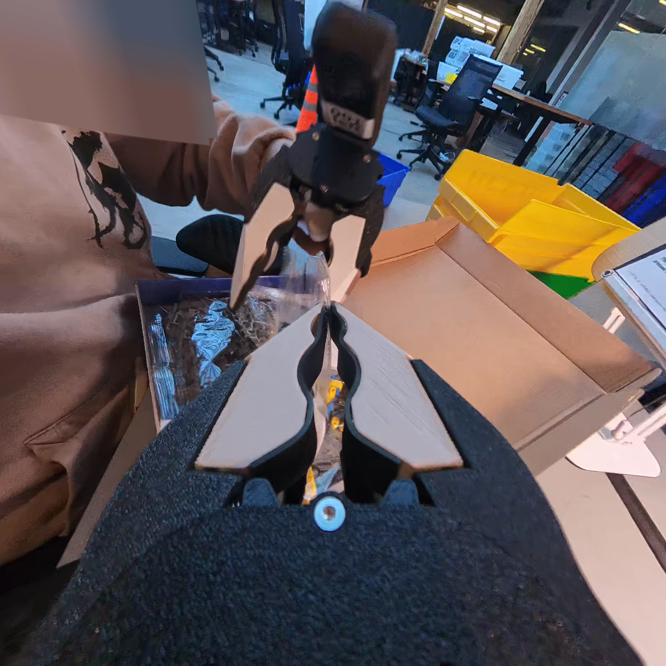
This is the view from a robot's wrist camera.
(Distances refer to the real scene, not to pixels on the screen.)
**how far the spot at pixel <530, 106> from the spot at pixel <438, 632>
No need to be exact.**
~396 cm

**Quick one: depth of the spot at pixel <530, 106>? No need to be exact.**
~270 cm

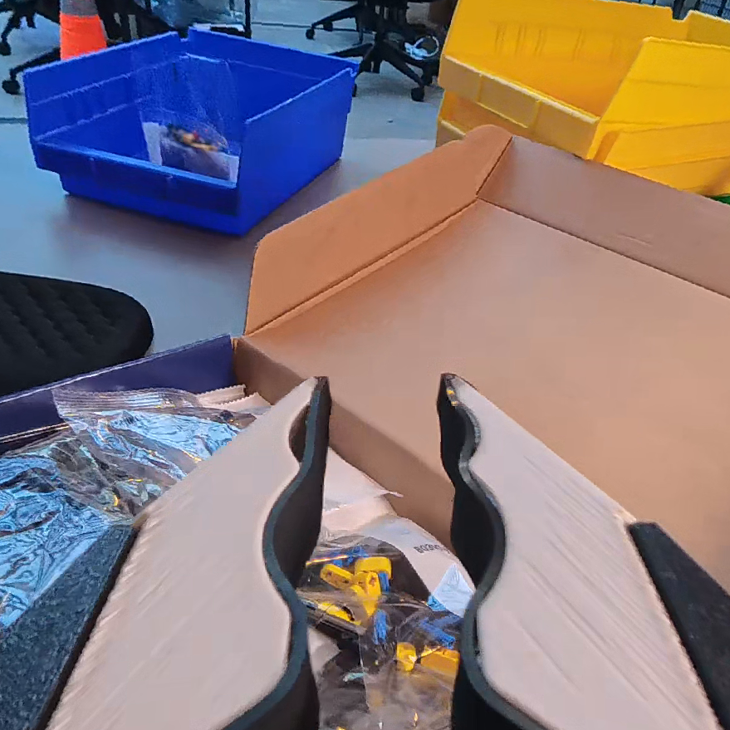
**how far the spot at pixel <210, 13> from the spot at pixel <485, 4>
No need to be exact.**
~243 cm

**Quick one: depth of the spot at pixel <727, 188>? No need to be exact.**
~56 cm

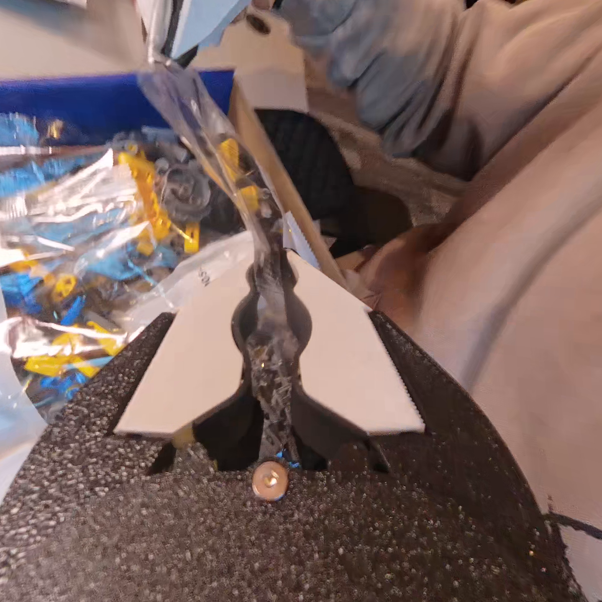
**how far the spot at pixel <527, 56> from the spot at pixel <281, 319>
No need to be exact.**
~31 cm

**Quick one: depth of the spot at pixel <281, 319>? No need to be exact.**
~19 cm

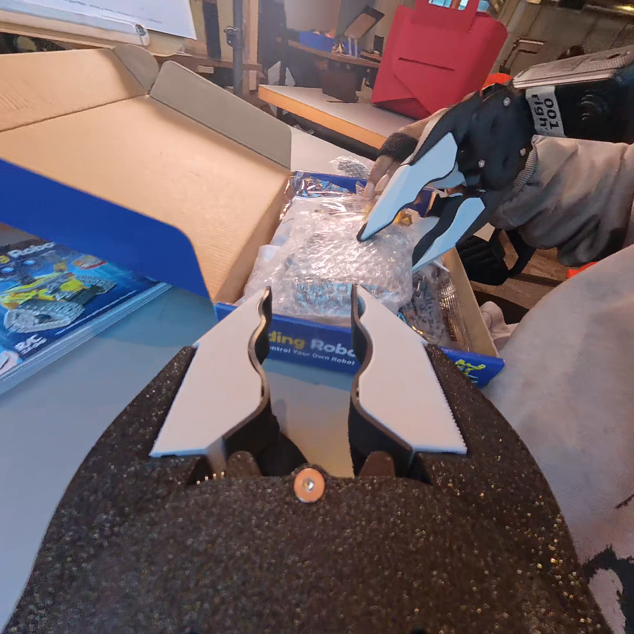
**how far the spot at pixel <320, 324> from the spot at pixel <580, 14>
No need to be exact.**
~766 cm

**Quick one: depth of the spot at pixel <35, 331>? No need to be exact.**
~20 cm

